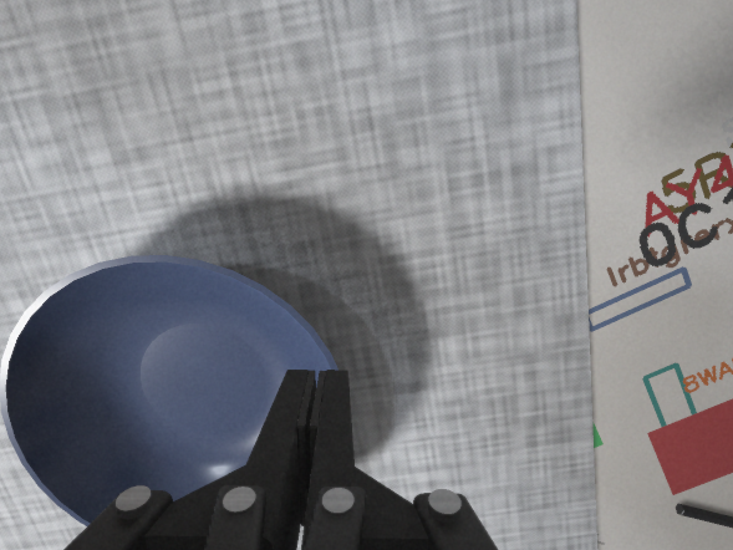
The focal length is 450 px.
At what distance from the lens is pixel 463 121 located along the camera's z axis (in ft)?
0.679

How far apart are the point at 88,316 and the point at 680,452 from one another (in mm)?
330

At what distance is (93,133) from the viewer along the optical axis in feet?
0.678

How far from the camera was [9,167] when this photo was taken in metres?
0.211

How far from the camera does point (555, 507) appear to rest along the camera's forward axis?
275 mm

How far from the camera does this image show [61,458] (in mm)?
226

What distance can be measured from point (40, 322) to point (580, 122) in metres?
0.261

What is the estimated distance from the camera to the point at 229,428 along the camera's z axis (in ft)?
0.827

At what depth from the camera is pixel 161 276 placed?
0.206 metres

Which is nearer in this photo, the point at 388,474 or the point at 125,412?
the point at 125,412

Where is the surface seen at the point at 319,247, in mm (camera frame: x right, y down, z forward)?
(-24, -14, 224)

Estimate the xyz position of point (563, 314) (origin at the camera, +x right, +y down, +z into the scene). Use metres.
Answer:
(0.102, 0.020, 0.237)

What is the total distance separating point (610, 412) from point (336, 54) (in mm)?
239

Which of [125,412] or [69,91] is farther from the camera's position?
[125,412]

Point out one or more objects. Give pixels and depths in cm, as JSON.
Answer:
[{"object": "bowl", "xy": [147, 377], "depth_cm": 24.2}]

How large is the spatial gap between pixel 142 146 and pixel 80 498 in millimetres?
180

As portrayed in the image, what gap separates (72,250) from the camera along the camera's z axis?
0.224 metres
